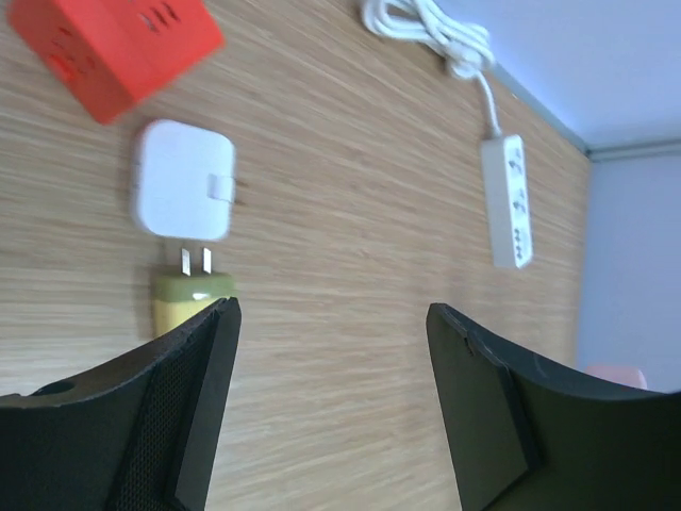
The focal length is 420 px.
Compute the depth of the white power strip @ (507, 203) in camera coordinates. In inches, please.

About 19.3 in from the camera.

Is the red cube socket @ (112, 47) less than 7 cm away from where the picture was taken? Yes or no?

No.

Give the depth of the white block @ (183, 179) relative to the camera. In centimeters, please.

Its depth is about 23.7 cm.

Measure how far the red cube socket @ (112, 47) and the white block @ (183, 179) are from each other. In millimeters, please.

Somewhere around 79 mm.

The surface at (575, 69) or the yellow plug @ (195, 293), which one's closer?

Pretty sure it's the yellow plug @ (195, 293).

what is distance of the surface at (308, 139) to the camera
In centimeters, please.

It's roughly 31.8 cm from the lens.

